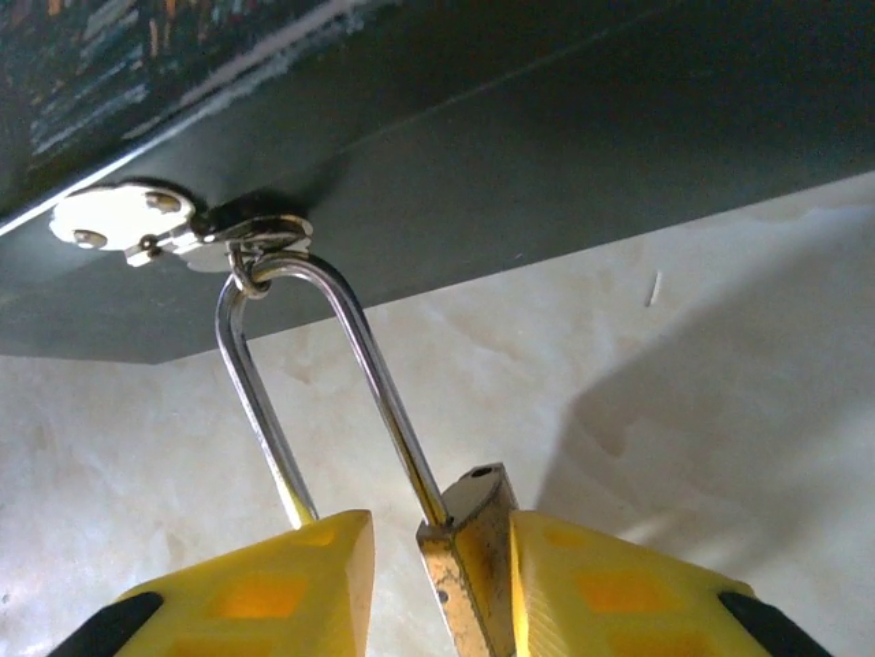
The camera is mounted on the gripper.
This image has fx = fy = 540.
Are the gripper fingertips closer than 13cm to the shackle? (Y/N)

Y.

